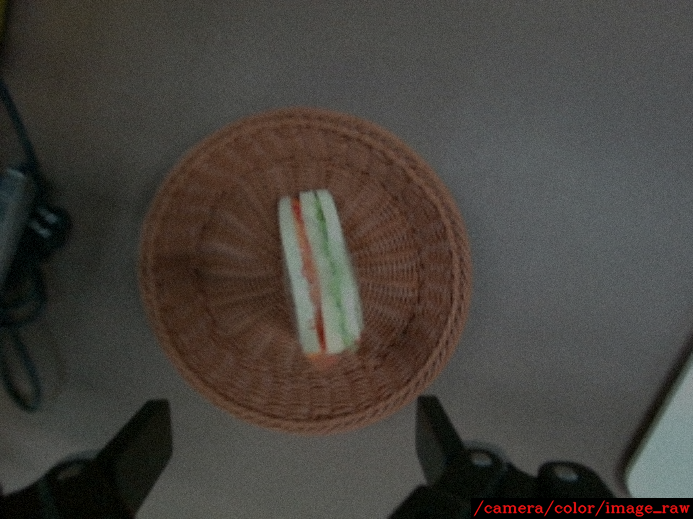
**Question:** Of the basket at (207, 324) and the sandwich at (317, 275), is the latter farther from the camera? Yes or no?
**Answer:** No

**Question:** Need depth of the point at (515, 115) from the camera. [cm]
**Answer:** 38.4 cm

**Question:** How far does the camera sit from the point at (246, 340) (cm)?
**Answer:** 42.4 cm

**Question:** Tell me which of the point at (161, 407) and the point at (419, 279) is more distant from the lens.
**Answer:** The point at (419, 279)

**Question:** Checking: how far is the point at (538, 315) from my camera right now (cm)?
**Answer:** 42.0 cm

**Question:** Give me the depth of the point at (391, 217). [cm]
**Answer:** 39.2 cm

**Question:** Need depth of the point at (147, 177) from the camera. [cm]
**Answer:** 40.9 cm

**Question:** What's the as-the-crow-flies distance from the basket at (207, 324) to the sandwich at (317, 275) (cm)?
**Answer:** 16.0 cm

